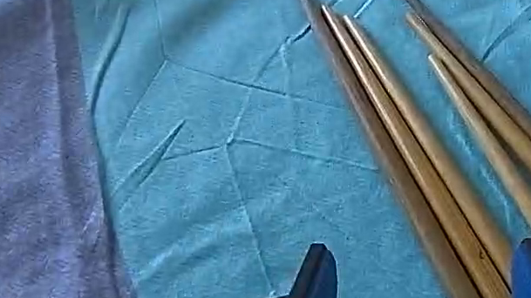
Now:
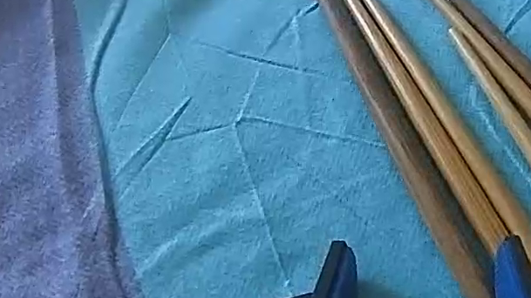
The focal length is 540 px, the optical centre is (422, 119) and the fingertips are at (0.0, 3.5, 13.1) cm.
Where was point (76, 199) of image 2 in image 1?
[77, 213]
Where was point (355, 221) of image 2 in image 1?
[337, 236]
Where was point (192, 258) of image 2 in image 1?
[185, 269]
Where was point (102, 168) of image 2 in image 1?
[101, 185]
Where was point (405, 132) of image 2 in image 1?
[387, 153]
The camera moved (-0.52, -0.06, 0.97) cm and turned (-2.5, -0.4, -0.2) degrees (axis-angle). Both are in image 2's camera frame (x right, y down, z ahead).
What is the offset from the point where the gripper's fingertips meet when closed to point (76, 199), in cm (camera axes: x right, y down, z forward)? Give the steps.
In image 1: (77, 213)
Lens distortion: too large to triangulate
Depth ≈ 12.4 cm
Right of the camera ≈ -9.5 cm
Down from the camera ≈ 2.2 cm
From the fingertips = (right, down, depth) − fingertips = (-9.5, 2.2, 12.4) − (0.0, 3.5, 13.1) = (-9.5, -1.3, -0.7) cm
Is that point where the fingertips would close? no
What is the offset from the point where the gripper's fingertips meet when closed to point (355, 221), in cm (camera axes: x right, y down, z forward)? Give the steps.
In image 1: (337, 236)
Lens distortion: small
Without the rotation = (337, 236) rotated by (2.5, 0.4, 0.2) degrees = (341, 211)
Shift in x = 341 − 355 = -14 px
Pixels from centre = 341 − 422 = -81 px
Depth = (focal length × move right − pixels from centre × move ahead) / shift = (540 × (-0.52) − (-81) × 0.97) / (-14) = (-280.8 − (-78.57)) / (-14) = -202.23 / (-14) = 14.4 cm
Right of the camera = (x − centre x) × depth / focal length = (355 − 422) × 14.4 / 540 = -1.8 cm
Down from the camera = (y − centre y) × depth / focal length = (221 − 119) × 14.4 / 540 = 2.7 cm
From the fingertips = (right, down, depth) − fingertips = (-1.8, 2.7, 14.4) − (0.0, 3.5, 13.1) = (-1.8, -0.8, 1.3) cm
Is that point where the fingertips would close? no
